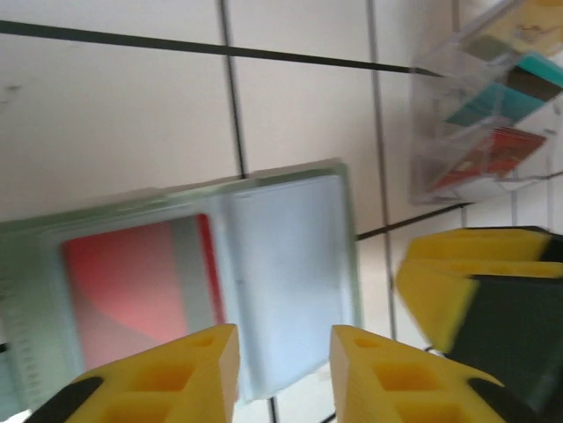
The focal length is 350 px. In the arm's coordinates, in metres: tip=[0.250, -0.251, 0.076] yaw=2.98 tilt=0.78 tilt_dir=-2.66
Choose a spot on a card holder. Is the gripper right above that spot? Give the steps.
Card holder: pixel (290, 265)
Where the gripper would land: (189, 293)
Error right in the picture ≈ 0.052 m
Error up in the picture ≈ 0.005 m
Picture right, in the arm's axes = (cos(yaw), sin(yaw)) = (cos(2.98), sin(2.98)) = (-0.987, 0.161)
Picture up, in the arm's axes = (-sin(yaw), cos(yaw)) = (-0.161, -0.987)
Move = error right × picture right + error up × picture up = 0.052 × (-0.987, 0.161) + 0.005 × (-0.161, -0.987) = (-0.052, 0.003) m
Target = tip + move = (0.250, -0.251) + (-0.052, 0.003) = (0.198, -0.248) m
Distance to move = √((-0.052)² + 0.003²) = 0.052 m
Lined up (within 0.02 m)? 0.052 ≥ 0.02, so no
